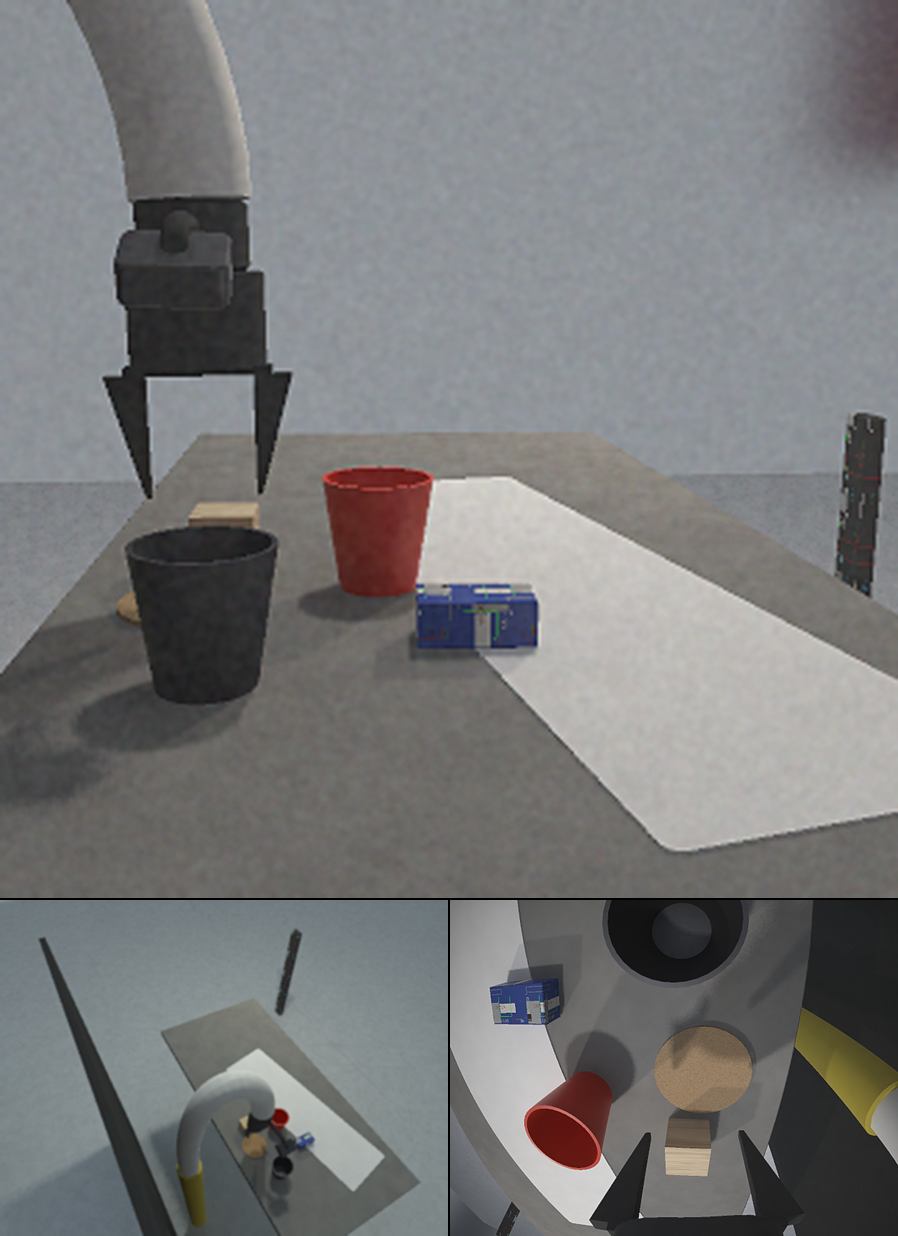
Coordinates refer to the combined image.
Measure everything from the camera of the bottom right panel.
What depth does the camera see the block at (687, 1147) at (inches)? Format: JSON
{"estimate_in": 8.5}
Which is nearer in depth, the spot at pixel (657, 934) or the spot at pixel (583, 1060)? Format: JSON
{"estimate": "spot at pixel (657, 934)"}
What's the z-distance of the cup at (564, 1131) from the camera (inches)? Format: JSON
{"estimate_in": 8.7}
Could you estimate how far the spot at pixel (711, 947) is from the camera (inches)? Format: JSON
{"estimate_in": 6.0}
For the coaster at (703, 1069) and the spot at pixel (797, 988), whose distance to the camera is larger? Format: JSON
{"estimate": "coaster at (703, 1069)"}
